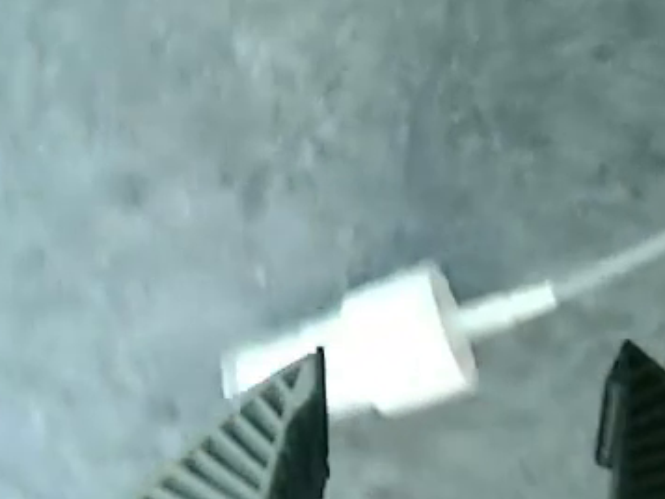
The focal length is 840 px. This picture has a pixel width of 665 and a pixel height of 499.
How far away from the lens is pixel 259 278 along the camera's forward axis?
160 mm

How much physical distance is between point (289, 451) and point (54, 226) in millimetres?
75

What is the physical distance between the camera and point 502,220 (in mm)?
151

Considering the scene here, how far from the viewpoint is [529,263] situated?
0.504 ft

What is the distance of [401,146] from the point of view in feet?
0.486

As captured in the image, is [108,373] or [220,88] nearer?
[220,88]

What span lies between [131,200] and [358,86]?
4.6 centimetres

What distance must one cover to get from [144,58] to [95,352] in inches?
2.30

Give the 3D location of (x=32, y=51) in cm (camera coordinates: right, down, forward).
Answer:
(-5.0, -3.3, 14.9)

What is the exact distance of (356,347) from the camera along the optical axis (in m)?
0.145

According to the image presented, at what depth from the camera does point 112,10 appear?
0.145 metres

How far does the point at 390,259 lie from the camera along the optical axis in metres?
0.156

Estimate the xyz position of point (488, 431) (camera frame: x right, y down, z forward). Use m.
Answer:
(0.032, 0.037, 0.168)

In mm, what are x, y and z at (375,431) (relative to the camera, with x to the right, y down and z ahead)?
(9, 37, 170)

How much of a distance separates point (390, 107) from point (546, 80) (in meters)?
0.027

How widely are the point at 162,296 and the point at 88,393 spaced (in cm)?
2.7

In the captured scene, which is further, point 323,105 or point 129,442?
point 129,442

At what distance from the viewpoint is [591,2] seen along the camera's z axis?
0.448ft

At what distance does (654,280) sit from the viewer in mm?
153
